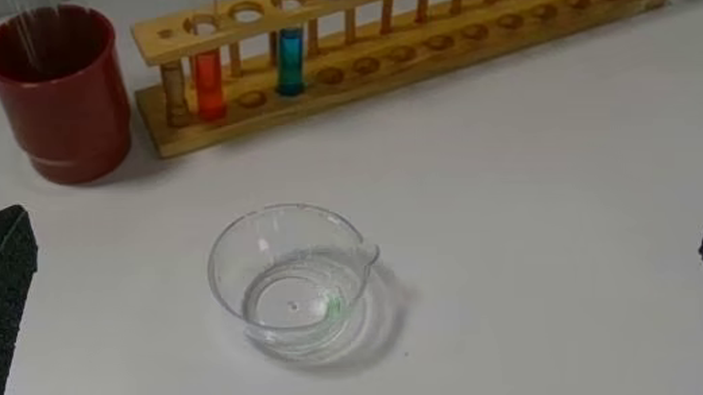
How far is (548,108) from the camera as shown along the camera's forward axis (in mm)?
607

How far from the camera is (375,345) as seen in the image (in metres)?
0.48

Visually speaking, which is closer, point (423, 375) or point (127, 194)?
point (423, 375)

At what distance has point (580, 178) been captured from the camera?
0.56m

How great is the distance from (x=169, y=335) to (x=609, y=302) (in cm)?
24.8

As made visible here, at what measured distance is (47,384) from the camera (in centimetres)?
45.7

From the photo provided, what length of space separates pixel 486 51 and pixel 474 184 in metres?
0.13

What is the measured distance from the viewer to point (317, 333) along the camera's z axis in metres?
0.47

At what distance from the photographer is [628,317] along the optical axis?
0.49 meters

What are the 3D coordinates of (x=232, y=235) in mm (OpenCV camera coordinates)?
(-72, 23, 522)

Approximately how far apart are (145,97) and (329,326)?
231 millimetres

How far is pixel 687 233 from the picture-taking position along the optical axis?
1.744 ft

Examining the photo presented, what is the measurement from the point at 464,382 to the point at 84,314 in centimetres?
21.7

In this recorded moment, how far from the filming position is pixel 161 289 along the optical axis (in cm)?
50.1

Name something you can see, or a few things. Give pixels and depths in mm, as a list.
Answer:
- container (292,282): 502 mm

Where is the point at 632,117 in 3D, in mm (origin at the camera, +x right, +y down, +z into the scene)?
(187, -52, 601)

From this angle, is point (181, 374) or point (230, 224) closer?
point (181, 374)

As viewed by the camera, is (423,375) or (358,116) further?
(358,116)
